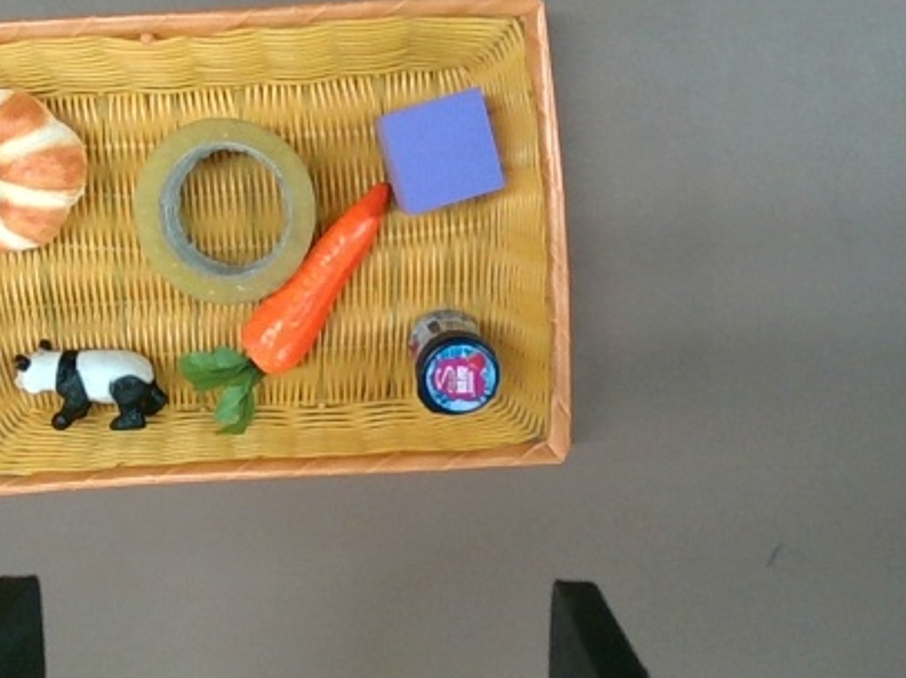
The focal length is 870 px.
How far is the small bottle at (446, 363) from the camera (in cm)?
50.5
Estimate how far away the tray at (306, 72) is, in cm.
52.1
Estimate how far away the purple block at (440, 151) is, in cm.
50.6
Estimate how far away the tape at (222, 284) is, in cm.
52.3
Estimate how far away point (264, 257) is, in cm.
57.5
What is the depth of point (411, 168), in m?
0.51
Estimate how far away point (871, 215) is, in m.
0.58
